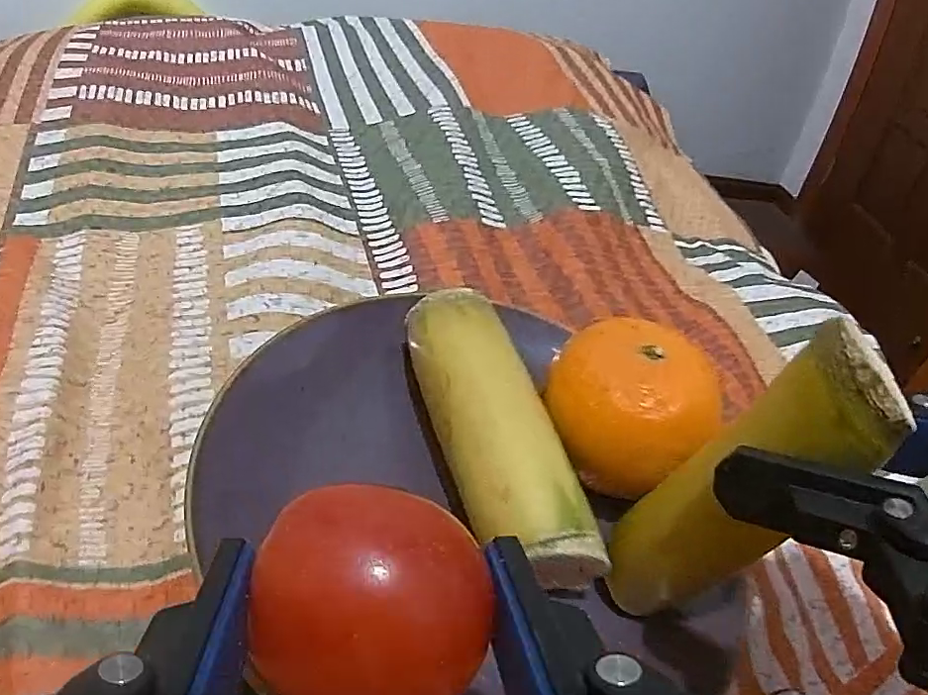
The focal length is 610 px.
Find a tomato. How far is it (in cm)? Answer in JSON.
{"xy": [368, 584], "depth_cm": 9.4}
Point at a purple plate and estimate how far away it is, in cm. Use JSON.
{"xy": [324, 406], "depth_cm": 21.1}
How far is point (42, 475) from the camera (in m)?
0.182
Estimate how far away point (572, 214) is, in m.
0.330
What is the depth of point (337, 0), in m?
1.050
